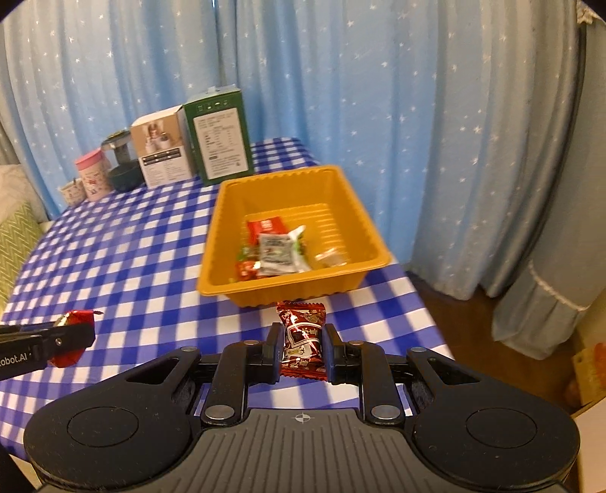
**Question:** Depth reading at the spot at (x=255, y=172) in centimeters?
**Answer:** Roughly 62.5 centimeters.

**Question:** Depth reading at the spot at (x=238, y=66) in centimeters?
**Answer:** Roughly 70.6 centimeters.

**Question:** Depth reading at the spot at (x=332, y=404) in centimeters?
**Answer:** Roughly 24.9 centimeters.

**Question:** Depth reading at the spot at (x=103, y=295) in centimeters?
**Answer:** Roughly 38.2 centimeters.

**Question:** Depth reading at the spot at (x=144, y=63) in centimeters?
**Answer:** Roughly 66.4 centimeters.

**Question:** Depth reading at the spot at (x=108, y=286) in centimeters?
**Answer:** Roughly 39.6 centimeters.

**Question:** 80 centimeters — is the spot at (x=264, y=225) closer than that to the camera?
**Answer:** Yes.

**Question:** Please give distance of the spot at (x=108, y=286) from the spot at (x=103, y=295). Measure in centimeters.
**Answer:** Roughly 1.9 centimeters.

